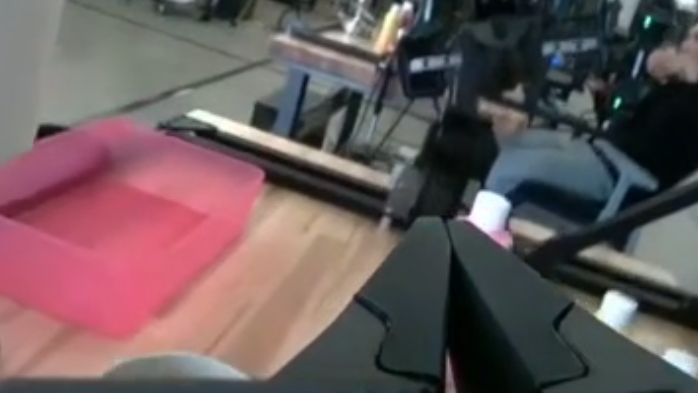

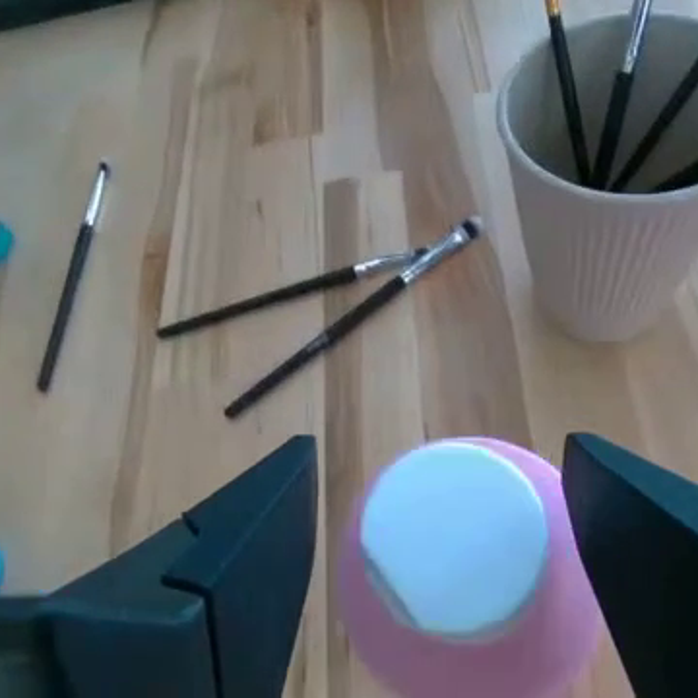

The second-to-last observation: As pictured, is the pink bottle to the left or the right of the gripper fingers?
right
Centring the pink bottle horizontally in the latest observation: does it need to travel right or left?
left
